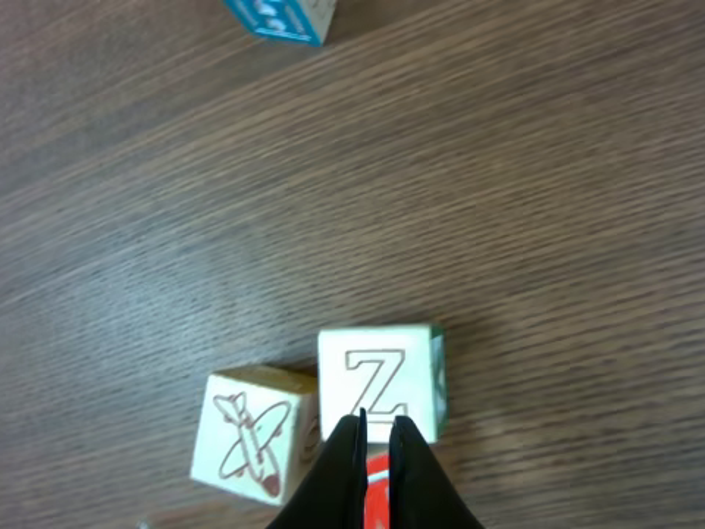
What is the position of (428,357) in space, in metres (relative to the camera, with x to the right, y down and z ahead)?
(0.019, 0.023, 0.119)

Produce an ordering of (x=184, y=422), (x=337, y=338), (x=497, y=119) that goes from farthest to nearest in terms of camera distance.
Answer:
(x=184, y=422), (x=497, y=119), (x=337, y=338)

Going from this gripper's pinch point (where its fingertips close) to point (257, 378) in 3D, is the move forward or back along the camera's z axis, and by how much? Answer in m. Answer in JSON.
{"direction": "forward", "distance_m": 0.044}

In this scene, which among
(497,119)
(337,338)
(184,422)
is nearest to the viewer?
(337,338)

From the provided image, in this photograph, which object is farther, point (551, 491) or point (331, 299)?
point (331, 299)

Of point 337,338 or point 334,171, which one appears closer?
point 337,338

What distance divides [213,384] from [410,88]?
112 mm

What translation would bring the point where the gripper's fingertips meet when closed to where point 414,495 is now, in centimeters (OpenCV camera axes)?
(0.3, -0.4, -3.3)

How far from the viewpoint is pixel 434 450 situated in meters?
0.145

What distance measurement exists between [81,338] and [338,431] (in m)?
0.145

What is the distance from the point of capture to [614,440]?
13.1 cm

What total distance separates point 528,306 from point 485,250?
0.070 feet

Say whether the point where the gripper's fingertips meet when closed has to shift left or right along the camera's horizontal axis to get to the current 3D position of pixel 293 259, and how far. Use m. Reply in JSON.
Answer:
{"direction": "left", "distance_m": 0.025}

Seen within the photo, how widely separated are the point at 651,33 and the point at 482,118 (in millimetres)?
55

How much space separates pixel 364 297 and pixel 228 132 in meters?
0.080

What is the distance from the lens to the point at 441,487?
0.209 feet

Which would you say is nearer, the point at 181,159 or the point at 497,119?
the point at 497,119

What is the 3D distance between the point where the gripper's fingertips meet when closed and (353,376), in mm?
30

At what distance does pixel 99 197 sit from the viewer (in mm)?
192

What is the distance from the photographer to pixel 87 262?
0.625ft

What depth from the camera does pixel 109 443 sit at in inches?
7.06

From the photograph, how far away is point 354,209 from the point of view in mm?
160

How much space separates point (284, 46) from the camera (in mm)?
174

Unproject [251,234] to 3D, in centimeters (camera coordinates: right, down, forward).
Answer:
(-3.5, -1.1, 17.1)

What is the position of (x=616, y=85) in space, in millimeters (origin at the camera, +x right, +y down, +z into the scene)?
(80, -54, 140)

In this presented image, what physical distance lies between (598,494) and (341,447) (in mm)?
97

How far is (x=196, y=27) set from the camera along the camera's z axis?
0.187 meters
